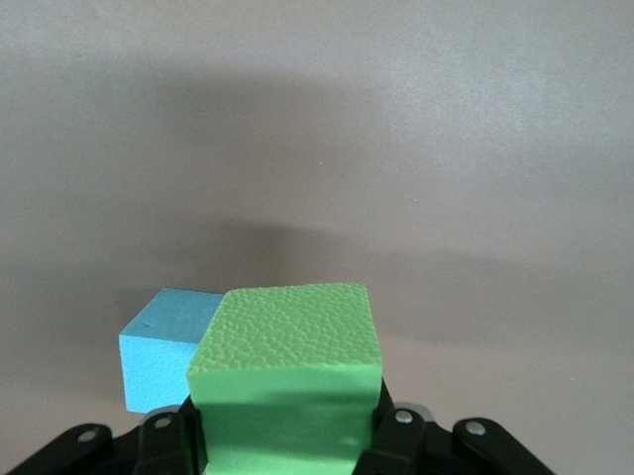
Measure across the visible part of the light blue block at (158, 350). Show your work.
Actual size ≈ 8.3 cm
Opposite edges: (137, 412), (180, 289)
Apparent size = √((180 - 137)² + (412 - 289)²) = 130 px
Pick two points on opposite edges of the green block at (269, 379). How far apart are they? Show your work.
Actual size ≈ 5.7 cm
Opposite edges: (187, 379), (380, 379)
Apparent size = 380 - 187 = 193 px
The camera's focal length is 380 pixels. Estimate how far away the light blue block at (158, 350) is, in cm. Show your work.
Depth = focal length · actual size / apparent size = 380 · 8.3 / 130 = 24.3 cm
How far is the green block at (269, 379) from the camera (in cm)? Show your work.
Depth = focal length · actual size / apparent size = 380 · 5.7 / 193 = 11.2 cm
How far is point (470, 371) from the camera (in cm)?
29.3
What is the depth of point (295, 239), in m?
0.262
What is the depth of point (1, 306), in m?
0.295
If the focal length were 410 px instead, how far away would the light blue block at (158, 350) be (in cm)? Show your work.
Depth = focal length · actual size / apparent size = 410 · 8.3 / 130 = 26.2 cm
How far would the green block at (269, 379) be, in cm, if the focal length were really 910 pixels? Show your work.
Depth = focal length · actual size / apparent size = 910 · 5.7 / 193 = 26.9 cm
